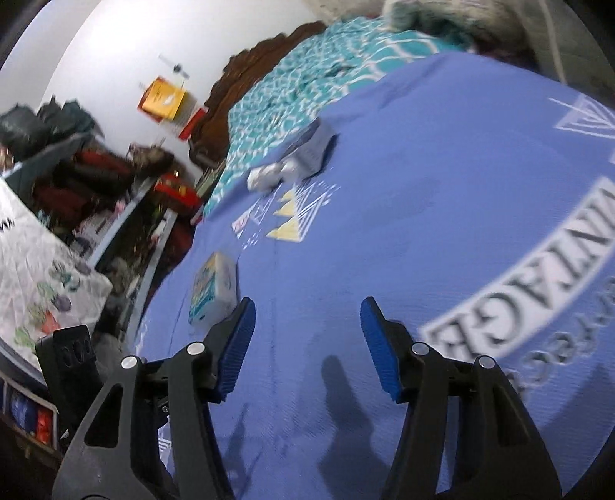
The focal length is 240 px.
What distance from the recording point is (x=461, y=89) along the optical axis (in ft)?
0.645

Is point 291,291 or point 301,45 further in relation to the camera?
point 301,45

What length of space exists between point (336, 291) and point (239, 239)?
258 mm

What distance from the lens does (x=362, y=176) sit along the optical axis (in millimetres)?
239

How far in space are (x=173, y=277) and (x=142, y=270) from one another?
2.837 ft

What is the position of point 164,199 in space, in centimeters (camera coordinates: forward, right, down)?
(175.4, -123.8, -41.5)

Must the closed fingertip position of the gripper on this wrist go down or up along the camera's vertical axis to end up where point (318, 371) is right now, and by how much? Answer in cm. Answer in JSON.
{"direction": "down", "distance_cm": 4.5}

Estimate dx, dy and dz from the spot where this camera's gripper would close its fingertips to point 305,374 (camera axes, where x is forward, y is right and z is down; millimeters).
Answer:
(17, -3, 51)

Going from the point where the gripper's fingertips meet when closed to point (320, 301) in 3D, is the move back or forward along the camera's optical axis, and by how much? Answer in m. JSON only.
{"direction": "forward", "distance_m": 0.049}

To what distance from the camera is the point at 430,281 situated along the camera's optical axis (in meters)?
0.125

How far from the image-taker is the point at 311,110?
63.9 cm

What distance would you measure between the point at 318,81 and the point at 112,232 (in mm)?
1522

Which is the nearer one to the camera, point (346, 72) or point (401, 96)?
point (401, 96)

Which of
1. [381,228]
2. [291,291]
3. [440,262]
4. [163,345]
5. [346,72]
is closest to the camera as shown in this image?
[440,262]

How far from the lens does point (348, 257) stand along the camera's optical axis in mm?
186

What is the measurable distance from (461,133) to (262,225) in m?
0.287

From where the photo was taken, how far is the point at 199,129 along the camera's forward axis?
1835mm

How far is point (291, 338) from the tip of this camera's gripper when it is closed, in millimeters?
59

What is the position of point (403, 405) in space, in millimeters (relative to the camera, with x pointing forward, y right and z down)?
(94, 49, 80)

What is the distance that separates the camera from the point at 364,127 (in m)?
0.312

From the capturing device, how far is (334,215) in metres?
0.232

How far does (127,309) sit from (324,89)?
4.644 ft

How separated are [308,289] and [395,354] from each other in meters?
0.127

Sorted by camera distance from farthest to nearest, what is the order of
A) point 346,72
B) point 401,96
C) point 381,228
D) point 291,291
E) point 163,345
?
point 346,72 → point 163,345 → point 401,96 → point 291,291 → point 381,228

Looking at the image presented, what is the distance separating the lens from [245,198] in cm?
50.1

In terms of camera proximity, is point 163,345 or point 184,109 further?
point 184,109

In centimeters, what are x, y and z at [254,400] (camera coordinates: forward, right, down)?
(16.0, -4.3, 12.4)
